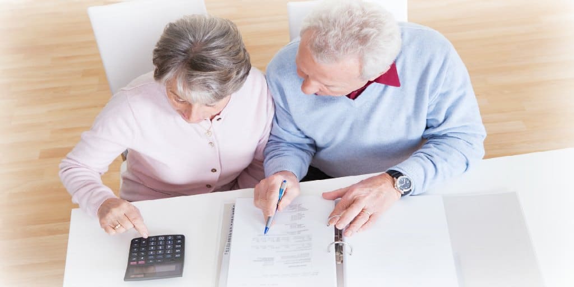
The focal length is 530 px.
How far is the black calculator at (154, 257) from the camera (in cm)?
140.9
